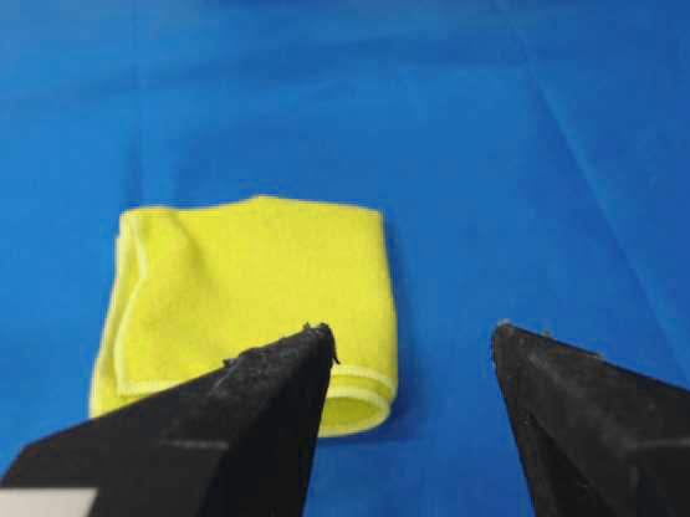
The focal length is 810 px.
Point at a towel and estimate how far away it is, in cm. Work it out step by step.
Pixel: (248, 298)
Edges: (109, 300), (395, 325)
Span in the image = √((395 − 109)² + (325 − 300)²) = 287 px
Real span ≈ 14.5 cm
Depth = focal length × real span / span in the image = 810 × 14.5 / 287 = 40.9 cm
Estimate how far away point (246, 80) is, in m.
0.564
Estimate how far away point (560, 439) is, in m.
0.114
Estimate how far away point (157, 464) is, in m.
0.083
